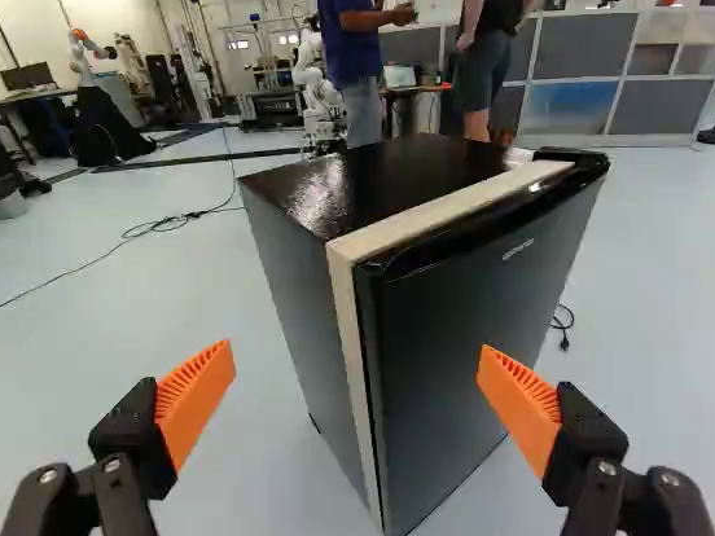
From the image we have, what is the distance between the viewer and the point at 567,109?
3.277 metres

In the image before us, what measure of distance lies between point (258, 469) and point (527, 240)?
3.121 feet

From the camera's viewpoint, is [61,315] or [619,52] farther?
[619,52]

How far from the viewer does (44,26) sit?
16.114 ft

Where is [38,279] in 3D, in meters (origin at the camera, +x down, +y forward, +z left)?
(0.072, 1.954, 2.052)

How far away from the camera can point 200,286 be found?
1738mm

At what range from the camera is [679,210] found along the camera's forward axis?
2070mm

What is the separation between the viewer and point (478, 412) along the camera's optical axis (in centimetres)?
63.3

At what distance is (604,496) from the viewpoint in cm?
9.0

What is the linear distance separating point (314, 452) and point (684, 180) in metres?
3.450

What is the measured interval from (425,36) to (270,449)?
3.312 metres

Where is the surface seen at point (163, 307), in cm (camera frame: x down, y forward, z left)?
(20.9, 159.9, 100.8)

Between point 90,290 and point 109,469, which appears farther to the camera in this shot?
point 90,290

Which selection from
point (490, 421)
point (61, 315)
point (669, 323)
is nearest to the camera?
point (490, 421)

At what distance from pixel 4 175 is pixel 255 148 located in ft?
8.830

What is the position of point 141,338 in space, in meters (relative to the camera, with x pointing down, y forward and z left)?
(0.329, 1.417, 1.000)

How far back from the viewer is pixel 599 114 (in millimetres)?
3247

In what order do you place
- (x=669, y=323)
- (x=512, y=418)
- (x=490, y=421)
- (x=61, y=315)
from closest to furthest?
(x=512, y=418) < (x=490, y=421) < (x=669, y=323) < (x=61, y=315)

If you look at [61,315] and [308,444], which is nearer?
[308,444]

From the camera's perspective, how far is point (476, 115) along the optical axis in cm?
218.1

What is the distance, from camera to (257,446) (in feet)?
3.126

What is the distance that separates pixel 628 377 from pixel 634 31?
3.538 meters

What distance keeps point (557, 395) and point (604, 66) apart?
4231 millimetres
